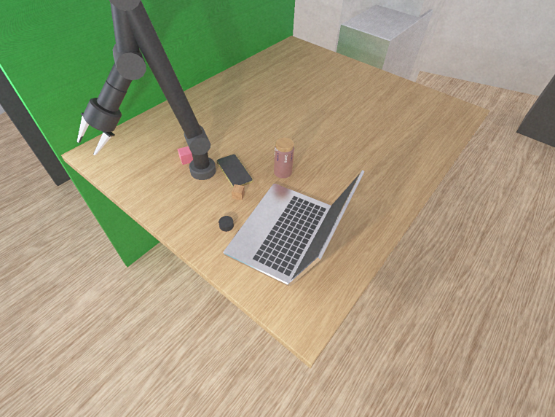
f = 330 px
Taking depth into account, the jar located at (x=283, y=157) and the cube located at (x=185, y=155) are 13 inches apart.
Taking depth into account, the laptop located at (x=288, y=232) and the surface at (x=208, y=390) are 34 inches apart.
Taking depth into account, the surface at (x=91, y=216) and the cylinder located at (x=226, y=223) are 54 inches apart.
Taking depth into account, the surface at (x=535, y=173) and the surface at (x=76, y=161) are 108 inches apart.
